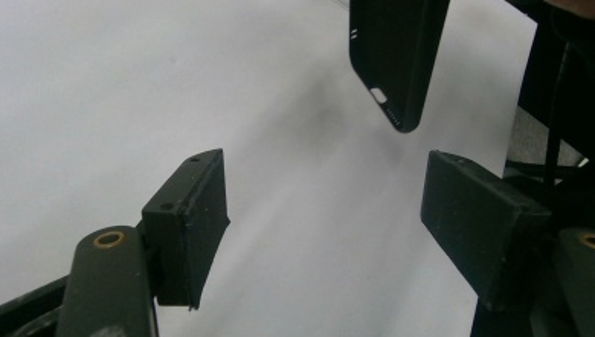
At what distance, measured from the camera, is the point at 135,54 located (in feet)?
0.70

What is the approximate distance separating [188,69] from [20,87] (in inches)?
3.63

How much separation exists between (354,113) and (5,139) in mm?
212

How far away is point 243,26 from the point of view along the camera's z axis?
25.8 centimetres

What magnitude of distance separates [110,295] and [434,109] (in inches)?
11.28

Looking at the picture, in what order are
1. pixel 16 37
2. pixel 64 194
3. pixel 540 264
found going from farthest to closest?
pixel 16 37 > pixel 64 194 > pixel 540 264

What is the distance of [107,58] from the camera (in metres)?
0.20

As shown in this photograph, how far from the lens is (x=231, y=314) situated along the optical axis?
0.16 metres

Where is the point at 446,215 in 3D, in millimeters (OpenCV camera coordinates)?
(43, 14, 97)

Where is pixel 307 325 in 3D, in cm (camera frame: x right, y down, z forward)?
(0.5, 8.0, 16.8)

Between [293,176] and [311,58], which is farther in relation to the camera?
[311,58]

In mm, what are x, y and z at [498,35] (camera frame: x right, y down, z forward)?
(236, -156, 391)

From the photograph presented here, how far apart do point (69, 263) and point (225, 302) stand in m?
0.07

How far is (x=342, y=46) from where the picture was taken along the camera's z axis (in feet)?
0.94

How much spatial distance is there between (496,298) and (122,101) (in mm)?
202

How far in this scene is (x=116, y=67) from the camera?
203 mm

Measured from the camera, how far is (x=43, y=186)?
0.16 meters

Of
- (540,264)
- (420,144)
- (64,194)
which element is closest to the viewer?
(540,264)

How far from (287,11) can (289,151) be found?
14.2 cm

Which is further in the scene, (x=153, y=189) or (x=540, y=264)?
(x=153, y=189)

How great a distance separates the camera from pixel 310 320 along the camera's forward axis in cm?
17.0

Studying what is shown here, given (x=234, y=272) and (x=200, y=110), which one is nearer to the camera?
(x=234, y=272)

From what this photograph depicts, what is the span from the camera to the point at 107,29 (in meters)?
0.21
